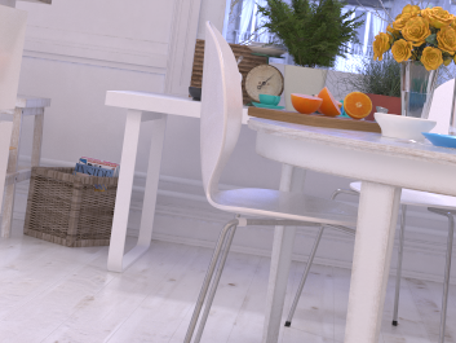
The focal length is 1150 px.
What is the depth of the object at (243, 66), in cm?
460.8
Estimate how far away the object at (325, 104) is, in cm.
296.1
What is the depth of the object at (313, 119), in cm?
293.3
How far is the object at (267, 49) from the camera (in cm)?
450.1
